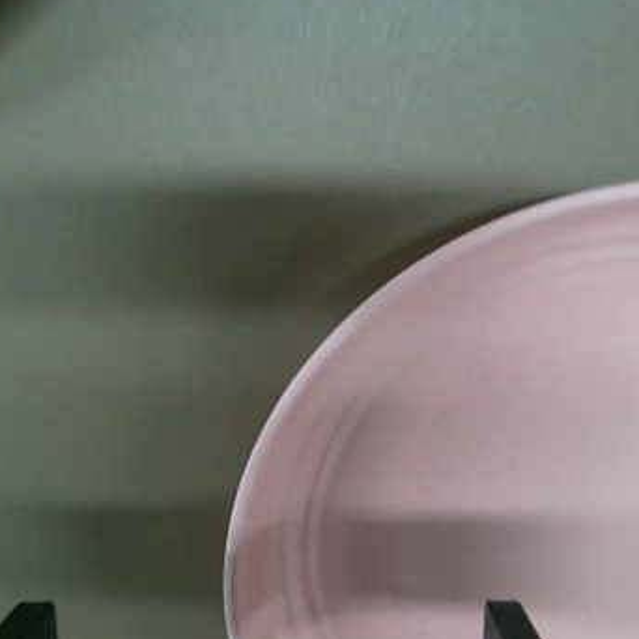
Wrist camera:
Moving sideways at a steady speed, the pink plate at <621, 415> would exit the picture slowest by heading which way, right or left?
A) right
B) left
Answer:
B
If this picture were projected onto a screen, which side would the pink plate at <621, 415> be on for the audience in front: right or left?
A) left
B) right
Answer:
B
